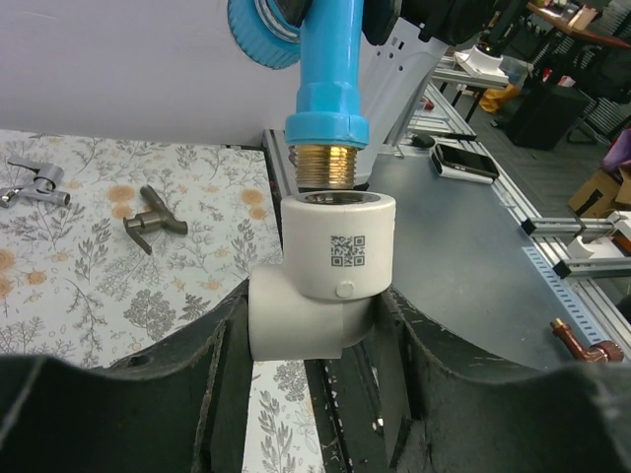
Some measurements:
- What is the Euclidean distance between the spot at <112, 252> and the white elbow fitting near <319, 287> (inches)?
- 19.2 inches.
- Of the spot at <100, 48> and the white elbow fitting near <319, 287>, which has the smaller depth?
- The white elbow fitting near <319, 287>.
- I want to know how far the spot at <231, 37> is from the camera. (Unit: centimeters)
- 66.0 centimeters.
